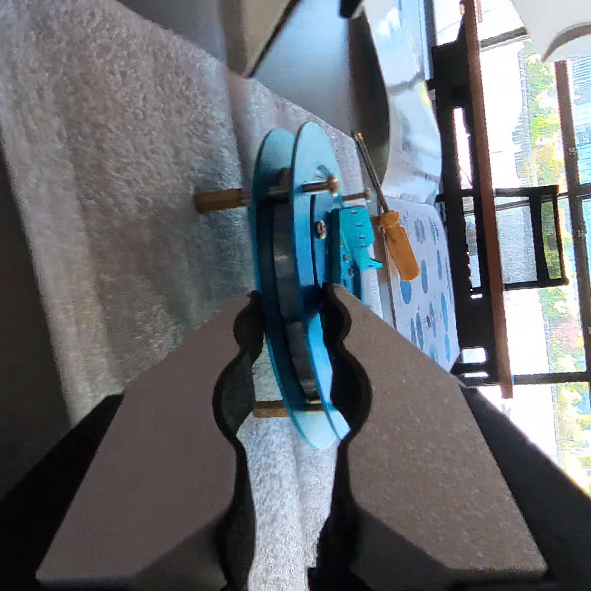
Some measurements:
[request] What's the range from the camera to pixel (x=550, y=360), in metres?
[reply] About 3.257m.
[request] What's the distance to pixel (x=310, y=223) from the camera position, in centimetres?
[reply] About 15.2cm.
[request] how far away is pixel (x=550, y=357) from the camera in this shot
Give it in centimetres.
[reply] About 326.0cm.
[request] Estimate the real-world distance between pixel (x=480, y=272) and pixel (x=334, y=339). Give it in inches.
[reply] About 55.7in.
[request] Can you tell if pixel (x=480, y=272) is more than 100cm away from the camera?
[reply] Yep.
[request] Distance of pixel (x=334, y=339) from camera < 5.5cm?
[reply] Nope.
